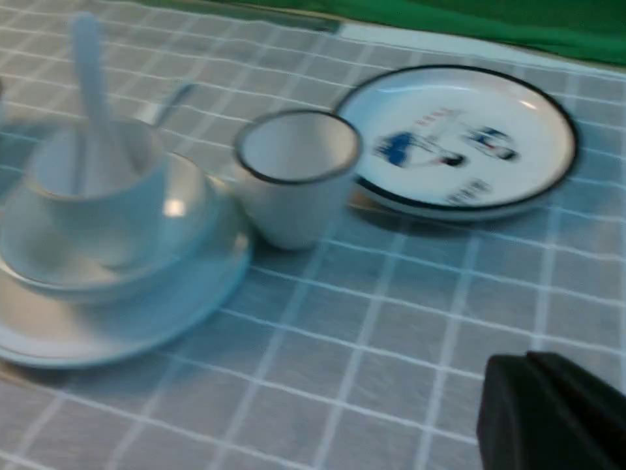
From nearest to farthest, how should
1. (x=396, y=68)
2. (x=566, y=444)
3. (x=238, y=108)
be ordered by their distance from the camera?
(x=566, y=444)
(x=238, y=108)
(x=396, y=68)

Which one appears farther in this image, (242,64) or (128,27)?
(128,27)

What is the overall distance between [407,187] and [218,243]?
0.147 m

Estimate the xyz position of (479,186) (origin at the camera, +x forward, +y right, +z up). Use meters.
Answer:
(0.436, 0.122, 0.036)

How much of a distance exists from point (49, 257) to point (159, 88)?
22.5 cm

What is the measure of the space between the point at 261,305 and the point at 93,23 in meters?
0.186

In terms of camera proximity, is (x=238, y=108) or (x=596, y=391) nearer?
(x=596, y=391)

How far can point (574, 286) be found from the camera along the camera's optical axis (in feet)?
1.235

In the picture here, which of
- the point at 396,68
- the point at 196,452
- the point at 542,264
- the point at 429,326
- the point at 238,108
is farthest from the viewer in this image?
the point at 396,68

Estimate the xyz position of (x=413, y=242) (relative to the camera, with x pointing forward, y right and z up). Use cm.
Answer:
(40.5, 6.8, -0.5)

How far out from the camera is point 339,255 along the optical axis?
0.395m

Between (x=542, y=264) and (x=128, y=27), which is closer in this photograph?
(x=542, y=264)

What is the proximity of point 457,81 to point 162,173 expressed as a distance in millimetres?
298

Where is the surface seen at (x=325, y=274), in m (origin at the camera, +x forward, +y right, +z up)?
(0.384, 0.008, -0.026)

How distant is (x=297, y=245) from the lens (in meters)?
0.389

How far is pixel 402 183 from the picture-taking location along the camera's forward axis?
44.0cm

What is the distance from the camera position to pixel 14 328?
34.1 centimetres

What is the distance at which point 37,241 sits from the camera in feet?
1.207

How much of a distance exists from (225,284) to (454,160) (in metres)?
0.211

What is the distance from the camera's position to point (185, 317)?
338mm

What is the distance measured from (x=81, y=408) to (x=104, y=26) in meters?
0.439

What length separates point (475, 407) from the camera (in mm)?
317

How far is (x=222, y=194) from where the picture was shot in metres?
0.409
